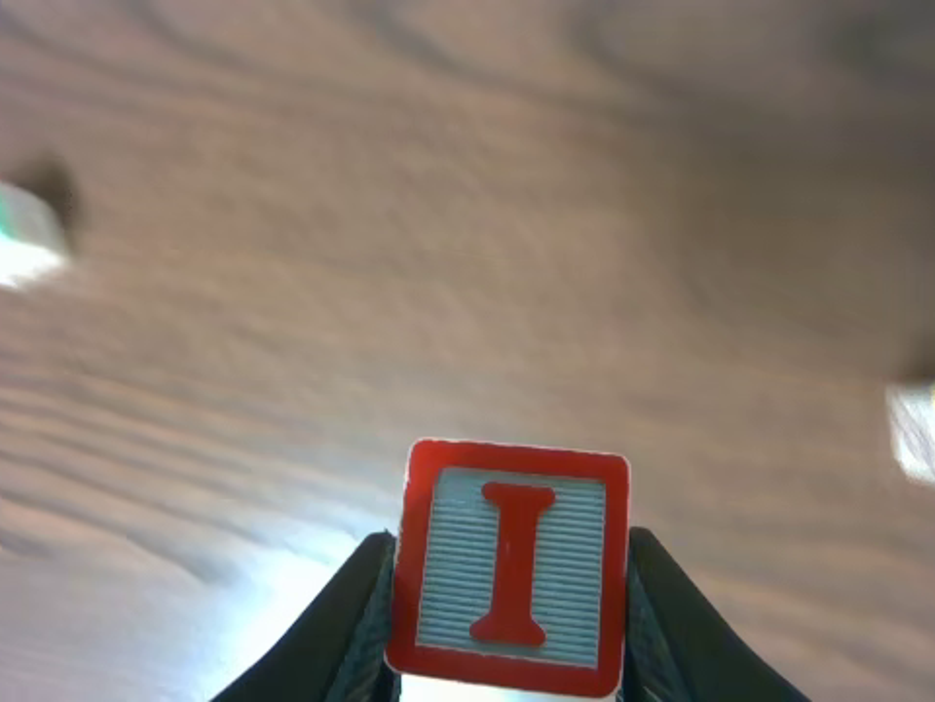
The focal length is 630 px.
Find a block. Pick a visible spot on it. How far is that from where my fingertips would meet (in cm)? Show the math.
Where the fingertips would meet: at (493, 580), depth: about 9.5 cm
Block: at (515, 517), depth: about 8.1 cm
Forward = object depth - fingertip depth = 8.1 - 9.5 = -1.4 cm
Right of the fingertips: about 0.3 cm
Down from the fingertips: about -1.3 cm
Total distance = sqrt(forward^2 + right^2 + down^2) = sqrt((-1.4)^2 + 0.3^2 + (-1.3)^2) = 1.9 cm
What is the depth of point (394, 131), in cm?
26.3
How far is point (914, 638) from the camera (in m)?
0.23
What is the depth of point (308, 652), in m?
0.06
